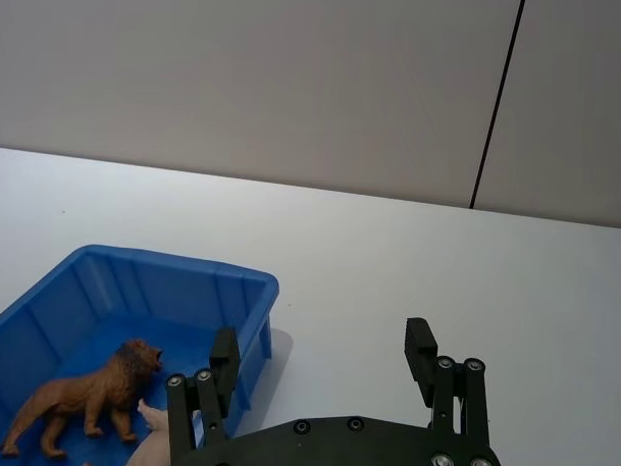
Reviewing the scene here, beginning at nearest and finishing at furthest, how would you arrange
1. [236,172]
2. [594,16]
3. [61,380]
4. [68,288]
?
[61,380] < [68,288] < [594,16] < [236,172]

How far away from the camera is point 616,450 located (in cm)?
27.1

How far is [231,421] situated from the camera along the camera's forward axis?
0.909 ft

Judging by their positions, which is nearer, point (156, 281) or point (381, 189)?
point (156, 281)

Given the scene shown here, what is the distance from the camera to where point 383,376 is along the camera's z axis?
31.9 centimetres

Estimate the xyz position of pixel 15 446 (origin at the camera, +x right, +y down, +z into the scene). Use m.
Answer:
(-0.184, 0.133, 0.250)

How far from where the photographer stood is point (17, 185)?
21.65 inches

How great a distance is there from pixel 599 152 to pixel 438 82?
18.4 cm

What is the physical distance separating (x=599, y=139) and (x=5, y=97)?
769mm

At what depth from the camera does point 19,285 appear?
1.337ft

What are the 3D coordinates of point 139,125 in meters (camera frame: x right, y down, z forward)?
(-0.238, -0.149, 0.556)

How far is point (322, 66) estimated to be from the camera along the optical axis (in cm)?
45.1

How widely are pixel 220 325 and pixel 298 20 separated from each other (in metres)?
0.328

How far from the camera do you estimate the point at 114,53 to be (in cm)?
49.9

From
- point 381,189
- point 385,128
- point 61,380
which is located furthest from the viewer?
point 381,189

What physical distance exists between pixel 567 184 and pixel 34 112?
720 mm

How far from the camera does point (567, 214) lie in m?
0.472

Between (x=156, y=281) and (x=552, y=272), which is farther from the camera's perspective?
(x=552, y=272)

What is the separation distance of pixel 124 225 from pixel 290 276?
0.724ft

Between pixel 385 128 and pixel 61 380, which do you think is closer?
pixel 61 380

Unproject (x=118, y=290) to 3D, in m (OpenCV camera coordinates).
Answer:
(-0.167, 0.050, 0.348)

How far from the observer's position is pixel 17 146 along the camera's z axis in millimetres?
635

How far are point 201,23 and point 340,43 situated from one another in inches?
6.42
